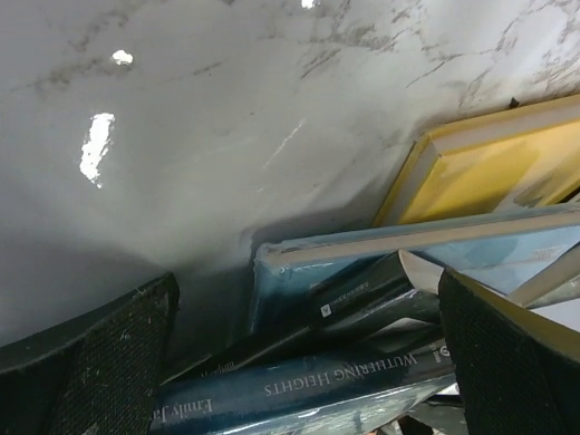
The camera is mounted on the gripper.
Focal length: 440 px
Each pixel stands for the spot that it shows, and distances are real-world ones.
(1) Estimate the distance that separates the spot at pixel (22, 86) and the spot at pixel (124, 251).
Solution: Looks like 0.060m.
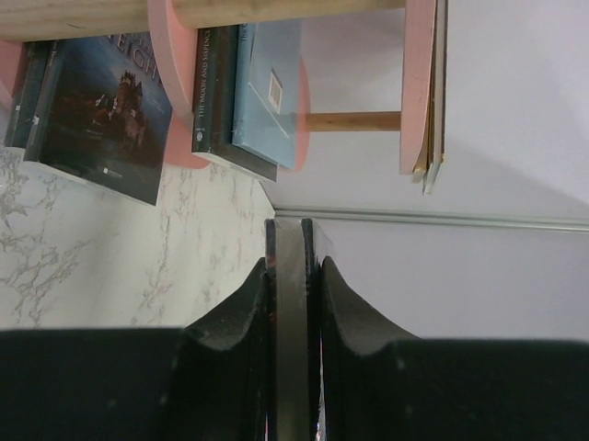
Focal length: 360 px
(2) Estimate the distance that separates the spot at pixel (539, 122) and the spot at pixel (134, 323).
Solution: Looks like 0.746m.
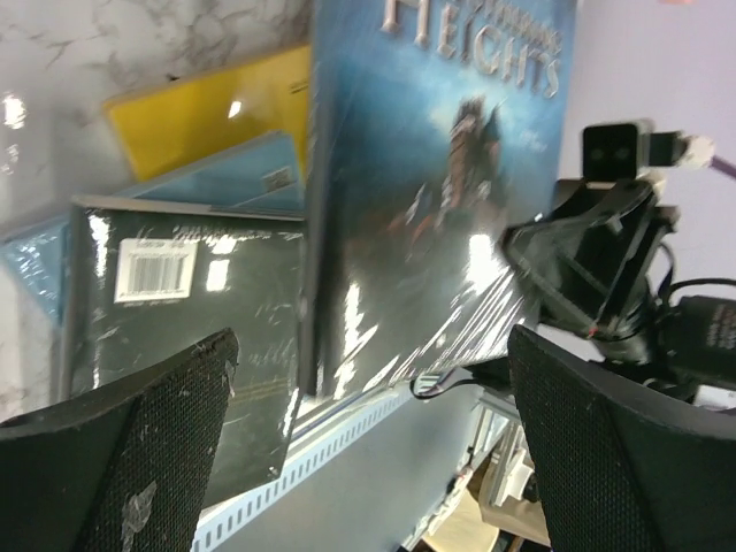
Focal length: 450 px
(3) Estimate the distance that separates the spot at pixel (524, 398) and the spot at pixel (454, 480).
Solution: Looks like 0.993m.
